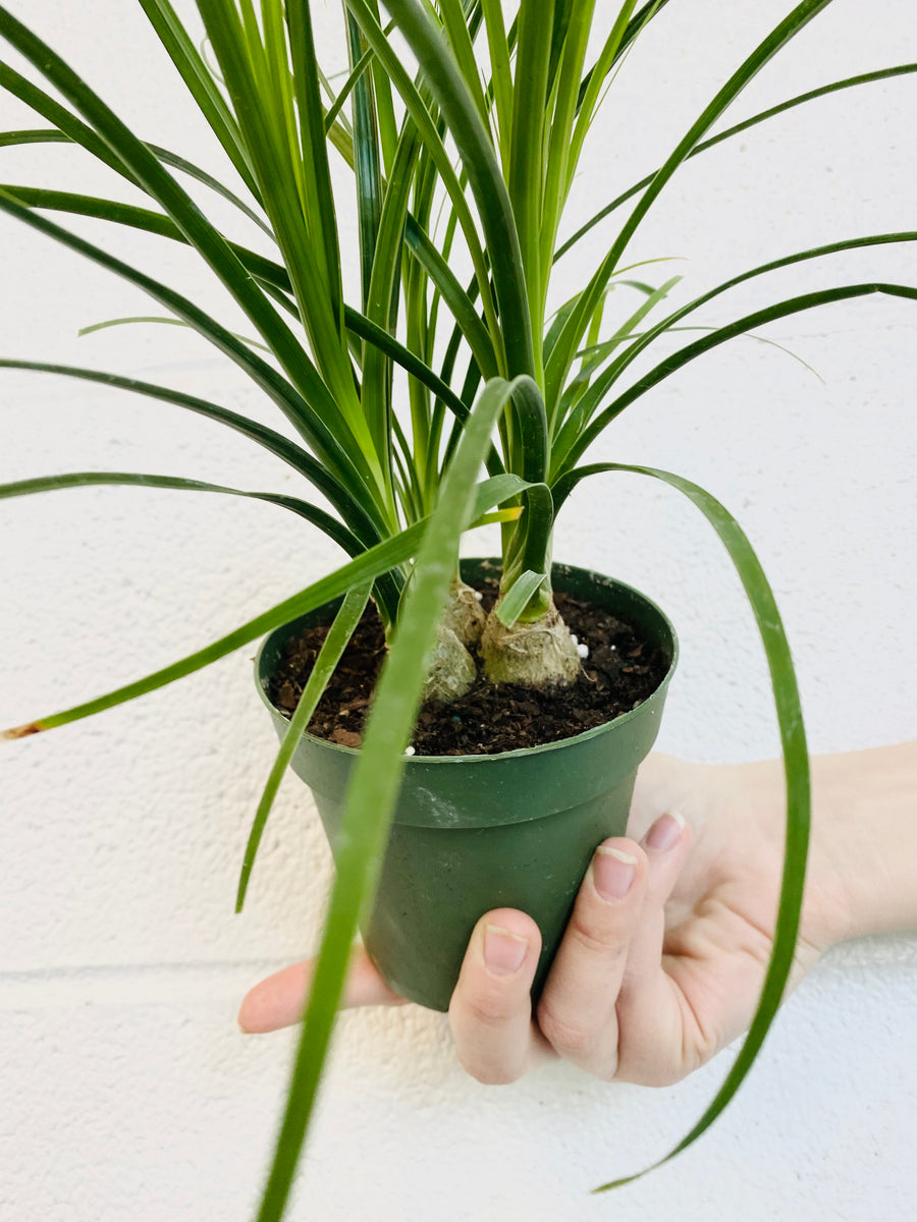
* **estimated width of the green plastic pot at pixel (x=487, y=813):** 99mm
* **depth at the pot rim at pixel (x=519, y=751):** 217mm
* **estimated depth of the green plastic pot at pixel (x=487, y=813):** 226mm
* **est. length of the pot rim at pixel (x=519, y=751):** 92mm
